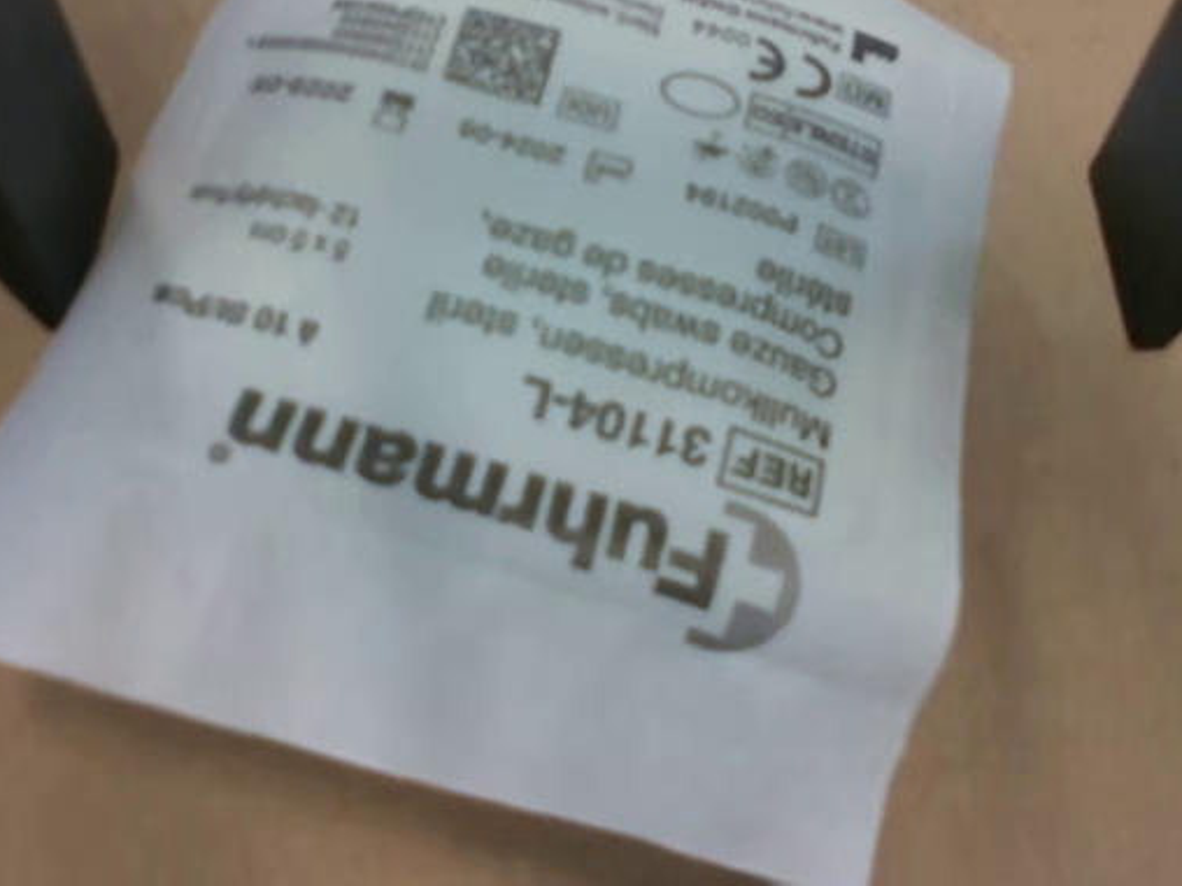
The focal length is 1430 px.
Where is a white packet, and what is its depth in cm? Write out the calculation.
Pixel: (478, 373)
Opposite edges: (129, 200), (960, 428)
Size in the image = √((960 - 129)² + (428 - 200)²) = 862 px
Actual size ≈ 6.9 cm
Depth = focal length × actual size / size in the image = 1430 × 6.9 / 862 = 11.4 cm
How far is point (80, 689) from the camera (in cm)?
11.6
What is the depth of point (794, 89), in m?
0.122
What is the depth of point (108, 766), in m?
0.114
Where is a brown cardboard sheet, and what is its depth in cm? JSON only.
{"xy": [1106, 656], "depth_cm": 13.2}
